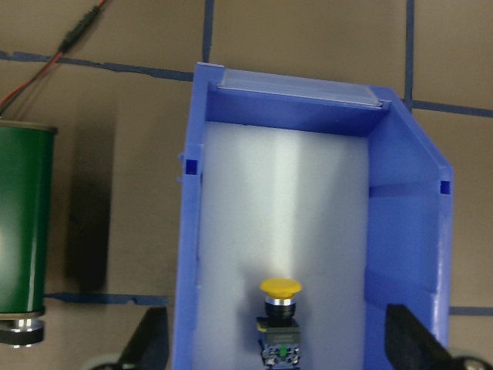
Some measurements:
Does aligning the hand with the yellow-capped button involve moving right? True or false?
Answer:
True.
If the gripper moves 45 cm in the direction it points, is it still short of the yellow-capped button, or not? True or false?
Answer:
False.
